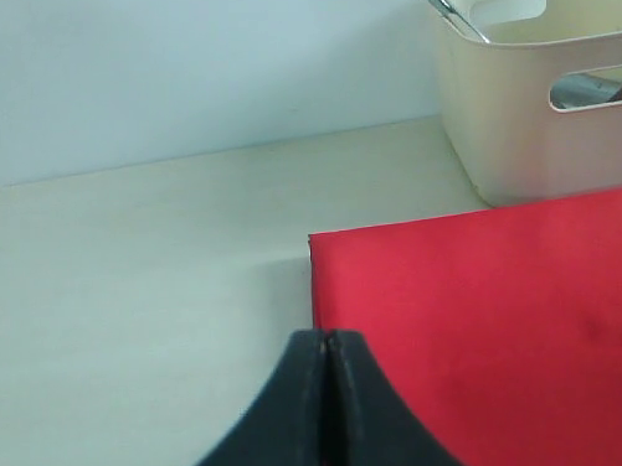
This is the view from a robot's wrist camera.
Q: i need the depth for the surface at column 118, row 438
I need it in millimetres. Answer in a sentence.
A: The surface at column 118, row 438 appears at a camera distance of 375 mm.
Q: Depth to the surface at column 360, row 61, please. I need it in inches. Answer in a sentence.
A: The distance from the camera to the surface at column 360, row 61 is 26.8 in.
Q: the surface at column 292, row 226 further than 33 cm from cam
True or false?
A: true
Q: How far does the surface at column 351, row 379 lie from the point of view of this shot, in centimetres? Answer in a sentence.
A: The surface at column 351, row 379 has a depth from the camera of 9.5 cm.
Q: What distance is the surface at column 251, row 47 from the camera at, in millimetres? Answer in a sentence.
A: The camera sees the surface at column 251, row 47 at a depth of 664 mm.
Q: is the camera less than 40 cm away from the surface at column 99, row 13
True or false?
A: false
